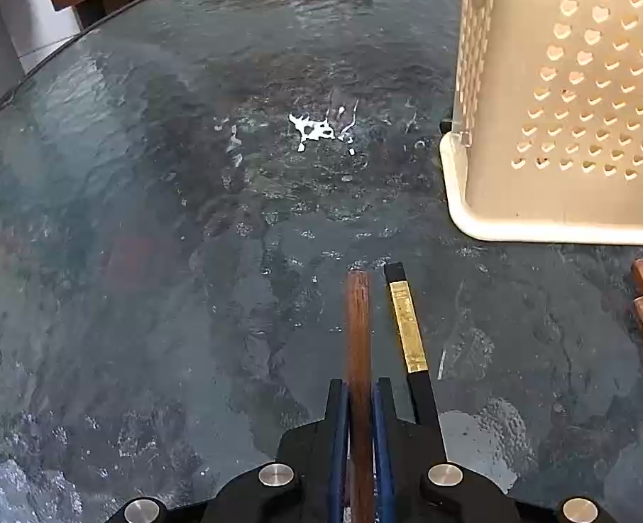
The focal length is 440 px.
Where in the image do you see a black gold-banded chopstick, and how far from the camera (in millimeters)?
(407,324), 139 millimeters

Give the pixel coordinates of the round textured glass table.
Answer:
[94,242]

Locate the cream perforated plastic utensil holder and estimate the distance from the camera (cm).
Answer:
(633,86), 9.4 cm

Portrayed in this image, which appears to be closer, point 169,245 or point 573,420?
point 573,420

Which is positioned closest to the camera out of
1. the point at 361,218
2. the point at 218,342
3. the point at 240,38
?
the point at 218,342

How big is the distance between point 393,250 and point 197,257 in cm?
7.7

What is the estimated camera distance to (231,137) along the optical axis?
0.21m

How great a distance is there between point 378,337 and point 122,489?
10.2 centimetres

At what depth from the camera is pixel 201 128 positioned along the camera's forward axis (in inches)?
8.58

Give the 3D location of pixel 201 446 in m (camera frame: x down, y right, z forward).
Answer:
(0.058, -0.039, 0.127)

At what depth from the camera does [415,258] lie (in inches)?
6.27

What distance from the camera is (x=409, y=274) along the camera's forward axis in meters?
0.15

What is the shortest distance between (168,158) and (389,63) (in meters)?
0.14

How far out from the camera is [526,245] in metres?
0.16

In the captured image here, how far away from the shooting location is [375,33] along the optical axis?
265 millimetres

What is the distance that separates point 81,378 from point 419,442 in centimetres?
12.6

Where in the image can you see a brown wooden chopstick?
(358, 327)

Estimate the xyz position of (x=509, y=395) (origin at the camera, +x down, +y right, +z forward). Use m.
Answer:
(0.043, 0.060, 0.126)

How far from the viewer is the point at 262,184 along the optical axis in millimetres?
189

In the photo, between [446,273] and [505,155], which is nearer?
[505,155]

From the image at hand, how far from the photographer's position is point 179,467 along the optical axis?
4.86 inches
